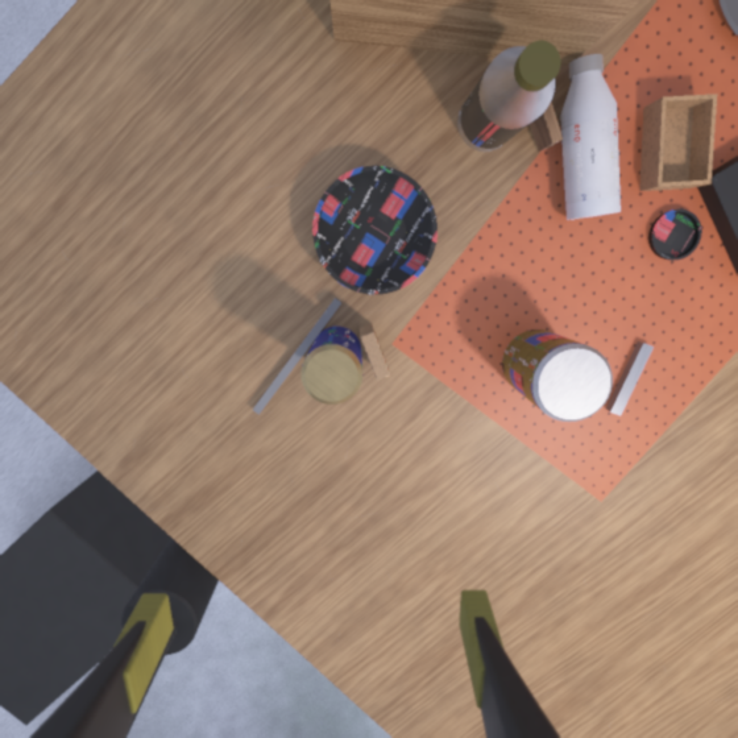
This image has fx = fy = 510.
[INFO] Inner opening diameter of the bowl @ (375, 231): 11 cm
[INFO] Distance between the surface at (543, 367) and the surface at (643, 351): 18 cm
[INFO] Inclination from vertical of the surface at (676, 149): 90°
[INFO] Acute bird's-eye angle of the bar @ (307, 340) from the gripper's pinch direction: 52°
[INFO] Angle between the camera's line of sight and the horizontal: 78°
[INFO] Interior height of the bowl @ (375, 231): 3 cm
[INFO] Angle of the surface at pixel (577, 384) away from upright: 90°
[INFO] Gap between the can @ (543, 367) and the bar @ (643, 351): 6 cm
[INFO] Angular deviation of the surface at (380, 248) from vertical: 90°
